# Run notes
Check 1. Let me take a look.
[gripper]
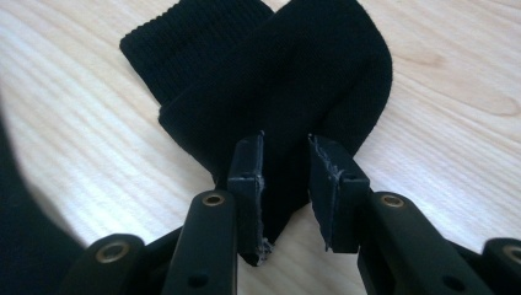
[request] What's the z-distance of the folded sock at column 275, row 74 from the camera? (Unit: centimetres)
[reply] 10.5
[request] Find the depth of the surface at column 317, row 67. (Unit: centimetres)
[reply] 10.6
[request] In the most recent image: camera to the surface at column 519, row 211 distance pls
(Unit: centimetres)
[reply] 11.5
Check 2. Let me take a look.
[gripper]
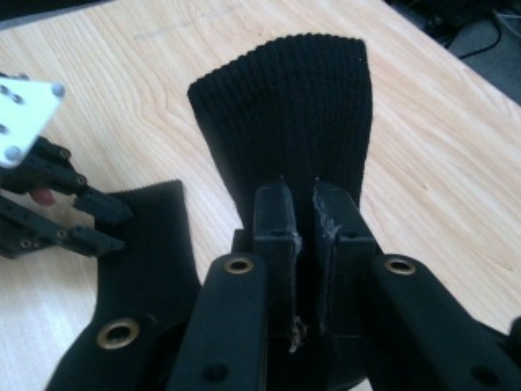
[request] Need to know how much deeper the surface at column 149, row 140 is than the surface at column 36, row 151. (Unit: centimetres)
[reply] 10.3
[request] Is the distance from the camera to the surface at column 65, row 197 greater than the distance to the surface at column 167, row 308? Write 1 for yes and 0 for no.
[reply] 1
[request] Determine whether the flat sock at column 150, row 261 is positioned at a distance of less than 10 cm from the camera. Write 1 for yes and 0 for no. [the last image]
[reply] 0
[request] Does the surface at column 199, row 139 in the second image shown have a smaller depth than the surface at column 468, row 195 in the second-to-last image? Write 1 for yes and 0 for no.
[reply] 0
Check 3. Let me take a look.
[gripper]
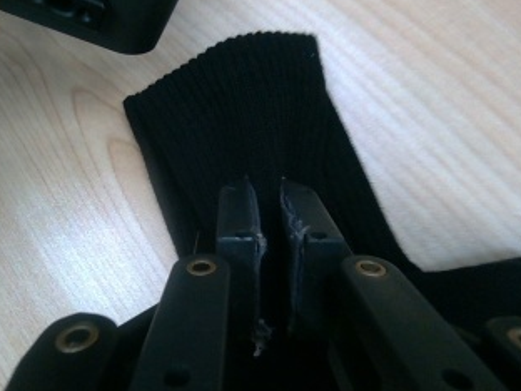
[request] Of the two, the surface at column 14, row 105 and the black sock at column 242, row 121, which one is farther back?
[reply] surface at column 14, row 105
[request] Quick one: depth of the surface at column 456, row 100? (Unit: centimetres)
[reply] 14.4
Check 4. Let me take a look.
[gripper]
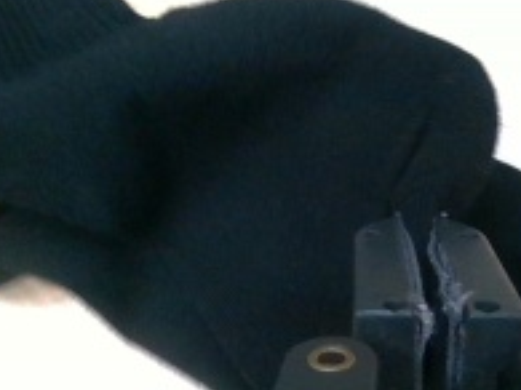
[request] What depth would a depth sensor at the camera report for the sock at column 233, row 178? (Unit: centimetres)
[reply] 16.3
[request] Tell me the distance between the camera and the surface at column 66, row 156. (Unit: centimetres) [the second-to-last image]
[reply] 13.6
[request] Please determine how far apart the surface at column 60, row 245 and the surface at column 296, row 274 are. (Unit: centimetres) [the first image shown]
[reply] 9.6
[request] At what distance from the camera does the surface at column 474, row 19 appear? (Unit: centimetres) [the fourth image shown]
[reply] 16.7
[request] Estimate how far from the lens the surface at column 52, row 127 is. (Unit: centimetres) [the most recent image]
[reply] 16.6
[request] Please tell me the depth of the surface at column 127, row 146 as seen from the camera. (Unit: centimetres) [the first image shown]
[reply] 12.2
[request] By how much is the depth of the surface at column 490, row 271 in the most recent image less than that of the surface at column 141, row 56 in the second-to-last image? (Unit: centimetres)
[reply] 6.4
